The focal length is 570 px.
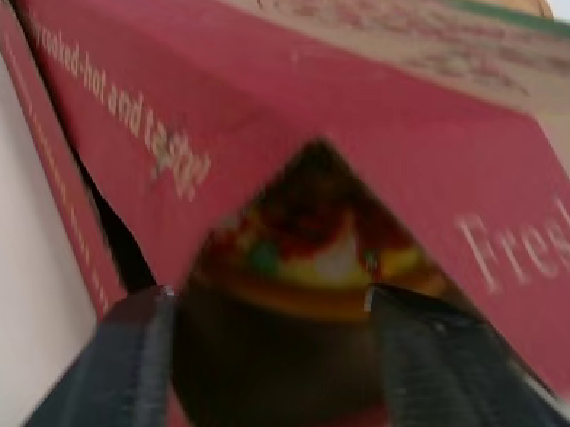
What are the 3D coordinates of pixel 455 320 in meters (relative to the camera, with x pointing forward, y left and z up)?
(0.088, -0.025, -0.016)

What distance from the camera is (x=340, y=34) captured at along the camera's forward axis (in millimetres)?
160

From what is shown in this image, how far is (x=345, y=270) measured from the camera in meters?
0.18

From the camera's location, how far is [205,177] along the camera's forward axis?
0.332 ft

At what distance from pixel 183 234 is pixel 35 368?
0.09 metres

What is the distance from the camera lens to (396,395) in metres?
0.09

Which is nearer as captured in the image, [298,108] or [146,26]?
[298,108]

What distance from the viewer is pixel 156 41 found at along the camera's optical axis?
119 millimetres

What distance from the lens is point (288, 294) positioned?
0.18 metres

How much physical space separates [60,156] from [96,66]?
0.137 feet

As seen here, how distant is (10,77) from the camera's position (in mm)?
238

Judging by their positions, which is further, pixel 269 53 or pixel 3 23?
pixel 3 23

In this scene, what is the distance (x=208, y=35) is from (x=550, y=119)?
0.07 metres

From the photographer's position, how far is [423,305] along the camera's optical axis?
91 millimetres

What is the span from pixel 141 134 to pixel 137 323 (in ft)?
0.19

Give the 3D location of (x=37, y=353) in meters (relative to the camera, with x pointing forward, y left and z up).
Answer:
(0.163, 0.074, -0.042)

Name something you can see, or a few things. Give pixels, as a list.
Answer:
- pizza (314, 241)

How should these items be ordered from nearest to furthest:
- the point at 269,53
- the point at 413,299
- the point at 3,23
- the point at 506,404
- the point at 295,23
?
the point at 506,404 < the point at 413,299 < the point at 269,53 < the point at 295,23 < the point at 3,23
